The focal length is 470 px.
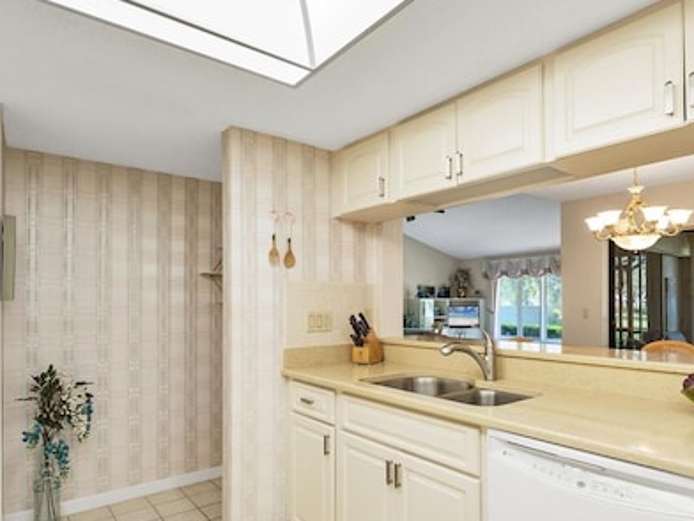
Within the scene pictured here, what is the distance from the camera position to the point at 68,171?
3.07 m

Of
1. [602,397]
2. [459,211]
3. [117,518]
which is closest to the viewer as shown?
[602,397]

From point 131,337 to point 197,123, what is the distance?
1.56 meters

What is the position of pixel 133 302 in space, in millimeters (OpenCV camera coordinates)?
(-1398, 287, 3211)

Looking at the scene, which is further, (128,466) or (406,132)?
(128,466)

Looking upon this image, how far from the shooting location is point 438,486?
5.12ft

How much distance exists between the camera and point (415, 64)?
1.73 m

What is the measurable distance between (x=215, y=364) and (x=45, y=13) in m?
2.46

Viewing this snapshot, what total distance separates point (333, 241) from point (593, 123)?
1.60 metres

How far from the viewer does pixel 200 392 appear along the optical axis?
3.39 meters

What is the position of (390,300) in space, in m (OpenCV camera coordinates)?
(0.29, 0.26, 2.96)

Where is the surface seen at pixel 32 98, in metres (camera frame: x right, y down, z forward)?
(-1.34, -0.69, 2.16)

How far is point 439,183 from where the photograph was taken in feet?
6.76

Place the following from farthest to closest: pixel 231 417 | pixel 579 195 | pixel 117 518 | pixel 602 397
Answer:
pixel 579 195
pixel 117 518
pixel 231 417
pixel 602 397

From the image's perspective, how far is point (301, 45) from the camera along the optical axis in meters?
1.55

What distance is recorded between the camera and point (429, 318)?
8.93 m

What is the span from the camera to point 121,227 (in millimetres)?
3204

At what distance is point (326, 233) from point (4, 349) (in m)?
1.96

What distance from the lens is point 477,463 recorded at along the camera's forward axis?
143 cm

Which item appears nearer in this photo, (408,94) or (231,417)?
(408,94)

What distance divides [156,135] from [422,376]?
1.88 metres

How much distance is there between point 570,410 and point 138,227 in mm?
2865

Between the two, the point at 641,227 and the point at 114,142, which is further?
the point at 641,227
